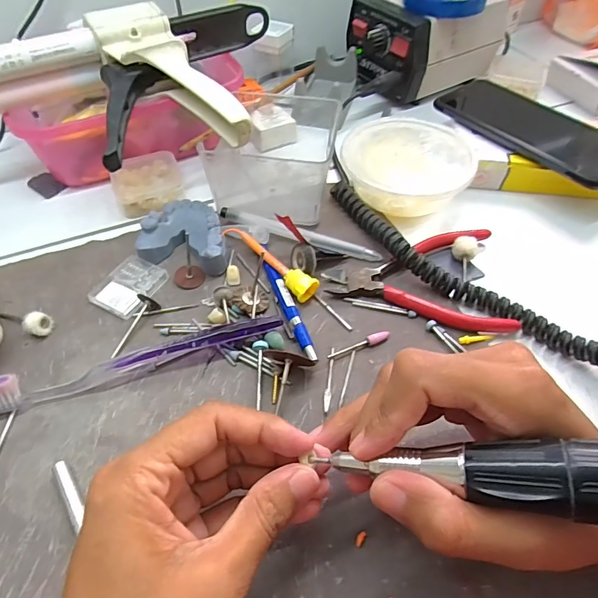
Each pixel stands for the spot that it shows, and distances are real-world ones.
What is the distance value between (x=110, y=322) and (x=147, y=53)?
20.3cm

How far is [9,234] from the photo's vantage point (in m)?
0.35

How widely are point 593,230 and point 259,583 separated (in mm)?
342

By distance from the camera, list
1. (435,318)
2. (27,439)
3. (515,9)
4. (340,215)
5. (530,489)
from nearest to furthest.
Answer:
(530,489)
(27,439)
(435,318)
(340,215)
(515,9)

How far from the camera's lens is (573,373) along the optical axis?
27.0 centimetres

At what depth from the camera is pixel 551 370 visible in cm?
27.5

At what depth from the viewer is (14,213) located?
0.36 m

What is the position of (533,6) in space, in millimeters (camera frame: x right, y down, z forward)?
(312, -389, 580)

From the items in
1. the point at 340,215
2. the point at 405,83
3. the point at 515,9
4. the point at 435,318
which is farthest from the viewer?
the point at 515,9

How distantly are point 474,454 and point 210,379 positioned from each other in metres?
0.16

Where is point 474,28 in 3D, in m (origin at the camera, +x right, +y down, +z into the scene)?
(0.172, -0.265, 0.428)

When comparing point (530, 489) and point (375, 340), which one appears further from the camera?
point (375, 340)

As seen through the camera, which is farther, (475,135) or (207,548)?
(475,135)

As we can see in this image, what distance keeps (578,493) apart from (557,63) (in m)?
0.49

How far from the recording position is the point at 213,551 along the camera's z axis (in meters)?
0.16

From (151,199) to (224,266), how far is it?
9.7 centimetres

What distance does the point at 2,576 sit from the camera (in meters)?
0.20

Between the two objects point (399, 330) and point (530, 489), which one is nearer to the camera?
point (530, 489)

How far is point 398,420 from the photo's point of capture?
0.536 feet

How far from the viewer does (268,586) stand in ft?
0.66

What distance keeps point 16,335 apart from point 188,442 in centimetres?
18.3

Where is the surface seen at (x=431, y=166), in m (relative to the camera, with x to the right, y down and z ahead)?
(0.107, -0.107, 0.354)

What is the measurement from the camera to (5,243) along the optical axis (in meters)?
0.34
